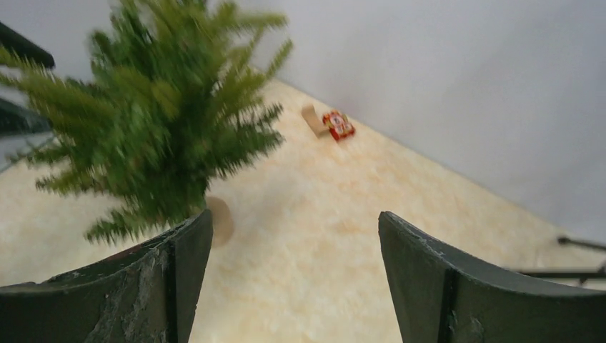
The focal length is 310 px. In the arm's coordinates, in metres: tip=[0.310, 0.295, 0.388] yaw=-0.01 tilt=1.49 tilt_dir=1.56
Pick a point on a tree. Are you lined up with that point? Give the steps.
Tree: at (163, 125)
Spot straight below the gripper: (270, 336)
Gap right in the image ≈ -0.101 m
Gap up in the image ≈ 0.102 m
Image right, in the arm's axes = (cos(yaw), sin(yaw)) = (cos(-0.01), sin(-0.01)) = (1.000, -0.010)
Image up, in the arm's axes = (-sin(yaw), cos(yaw)) = (0.010, 1.000)
Move = gap right × image right + gap up × image up = -0.101 × (1.000, -0.010) + 0.102 × (0.010, 1.000) = (-0.100, 0.103) m
Goal = tip + move = (0.310, 0.295) + (-0.100, 0.103) = (0.210, 0.398) m
Distance to move = √((-0.100)² + 0.103²) = 0.144 m
Lined up (within 0.02 m)? 0.144 ≥ 0.02, so no
